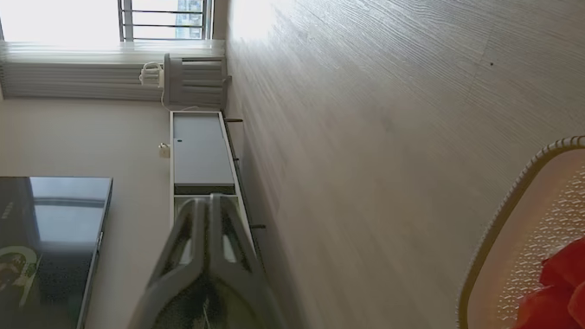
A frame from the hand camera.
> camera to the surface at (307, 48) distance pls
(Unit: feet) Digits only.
5.2
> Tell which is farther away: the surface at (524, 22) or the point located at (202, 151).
point located at (202, 151)
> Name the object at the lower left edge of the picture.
It is a flat-screen television with a glossy dark screen.
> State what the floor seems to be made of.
Wood or wood-look planks
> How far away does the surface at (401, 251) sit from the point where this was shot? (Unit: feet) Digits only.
3.3
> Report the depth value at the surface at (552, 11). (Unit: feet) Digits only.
2.0
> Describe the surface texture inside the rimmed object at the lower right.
Its inside surface is covered in small raised bumps.
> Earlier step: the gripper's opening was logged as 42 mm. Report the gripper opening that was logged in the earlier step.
The gripper opening was logged as 42 mm.
